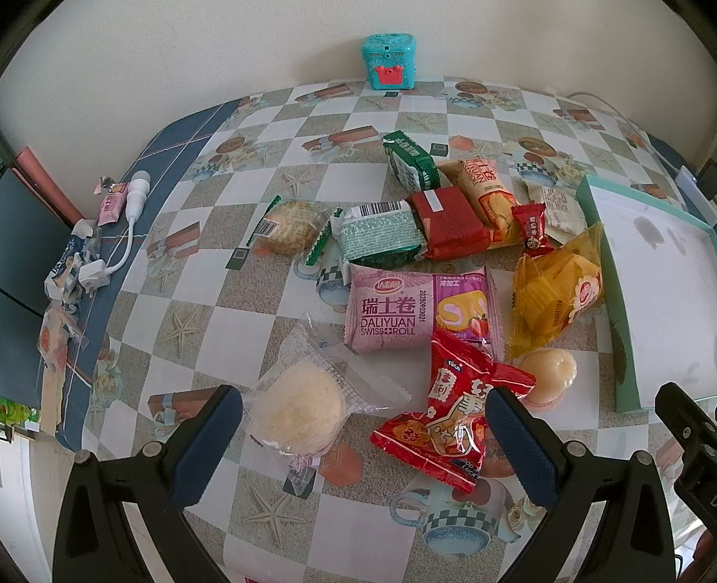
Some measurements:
Which of the point at x=189, y=446 and the point at x=444, y=87 is at the greater distance from the camera?
The point at x=444, y=87
Depth reading at the point at x=324, y=333?
211 mm
Which one is more in the foreground, the point at x=581, y=295 or the point at x=567, y=340?
The point at x=581, y=295
Find the depth of the point at x=471, y=349.
154 mm
Can you tell how far the point at x=524, y=311 is from the camera?
165 mm
